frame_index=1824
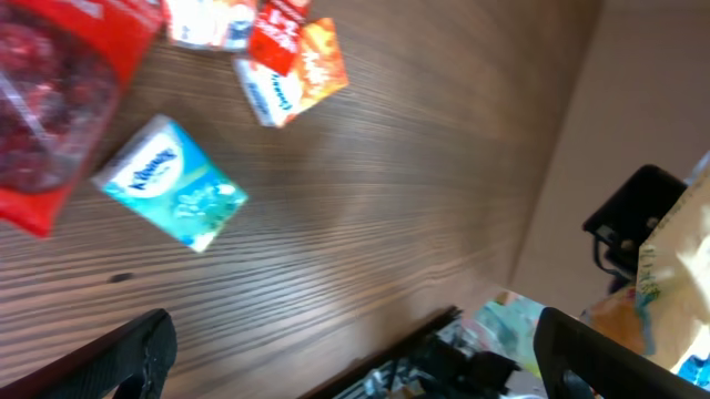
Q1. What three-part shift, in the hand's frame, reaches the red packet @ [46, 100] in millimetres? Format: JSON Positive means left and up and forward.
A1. {"left_mm": 121, "up_mm": 46, "forward_mm": 72}

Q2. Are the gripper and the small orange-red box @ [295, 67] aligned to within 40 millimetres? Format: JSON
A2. {"value": false}

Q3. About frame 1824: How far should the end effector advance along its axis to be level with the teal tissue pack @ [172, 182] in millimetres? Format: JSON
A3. {"value_mm": 116}

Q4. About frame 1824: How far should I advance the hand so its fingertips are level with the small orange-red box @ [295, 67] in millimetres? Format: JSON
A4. {"value_mm": 181}

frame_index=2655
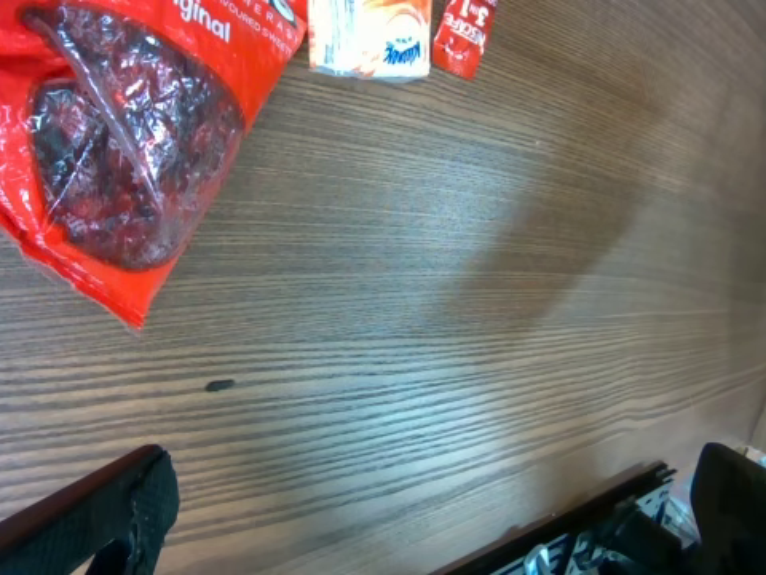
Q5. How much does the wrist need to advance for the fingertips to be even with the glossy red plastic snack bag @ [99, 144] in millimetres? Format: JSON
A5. {"value_mm": 79}

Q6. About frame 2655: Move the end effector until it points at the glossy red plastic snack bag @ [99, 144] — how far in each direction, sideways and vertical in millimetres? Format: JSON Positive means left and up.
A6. {"left_mm": 95, "up_mm": 45}

